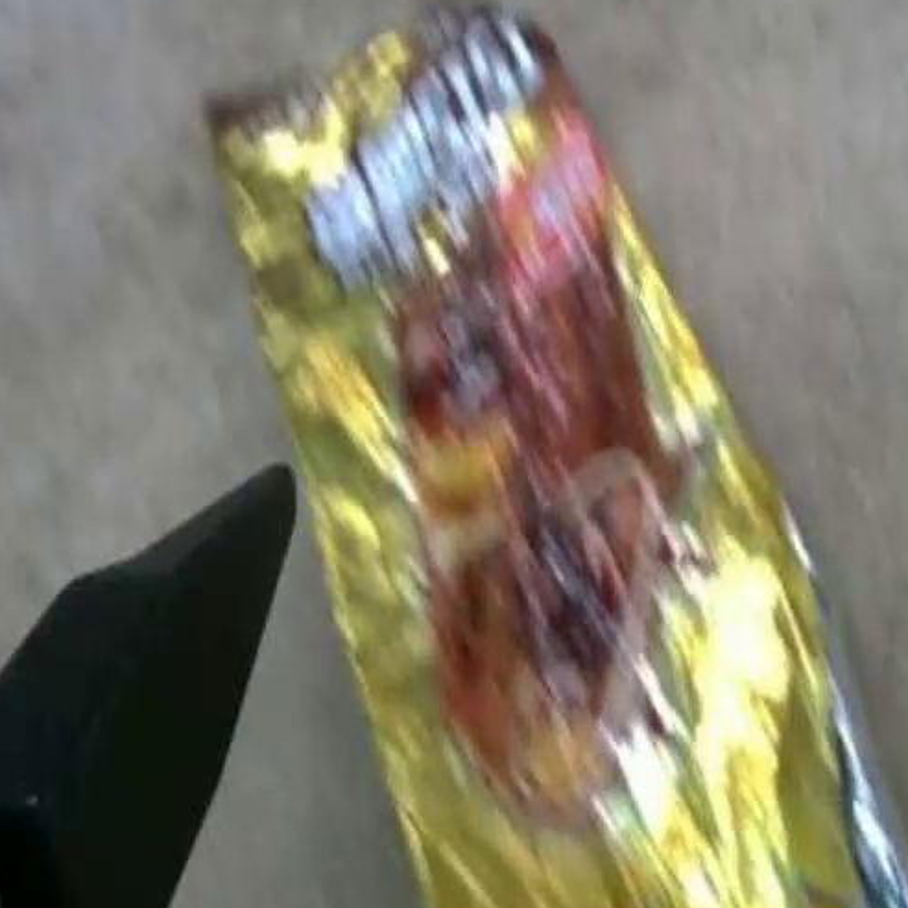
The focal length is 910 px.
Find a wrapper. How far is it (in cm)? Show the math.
Pixel: (571, 582)
Edges: (333, 600), (770, 478)
Apparent size = √((770 − 333)² + (600 − 478)²) = 454 px
Real size ≈ 7.3 cm
Depth = focal length × real size ÷ apparent size = 910 × 7.3 ÷ 454 = 14.6 cm
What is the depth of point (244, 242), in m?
0.180
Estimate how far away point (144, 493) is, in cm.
16.9
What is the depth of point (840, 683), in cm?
14.2
